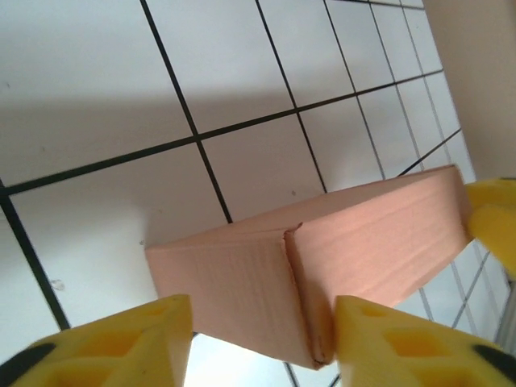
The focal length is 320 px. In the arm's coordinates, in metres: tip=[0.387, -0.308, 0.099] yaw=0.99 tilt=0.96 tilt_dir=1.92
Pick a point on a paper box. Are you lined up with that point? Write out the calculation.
Paper box: pixel (262, 277)
Where the gripper would land if lowered straight down: (145, 297)
Gap right in the image ≈ 0.003 m
Gap up in the image ≈ 0.009 m
Image right, in the arm's axes = (cos(yaw), sin(yaw)) = (cos(0.99), sin(0.99)) = (0.549, 0.836)
Image up, in the arm's axes = (-sin(yaw), cos(yaw)) = (-0.836, 0.549)
Move = gap right × image right + gap up × image up = 0.003 × (0.549, 0.836) + 0.009 × (-0.836, 0.549) = (-0.006, 0.007) m
Target = tip + move = (0.387, -0.308) + (-0.006, 0.007) = (0.381, -0.301) m
Length of the move = √((-0.006)² + 0.007²) = 0.009 m
Lined up (within 0.02 m)? 0.009 < 0.02, so yes
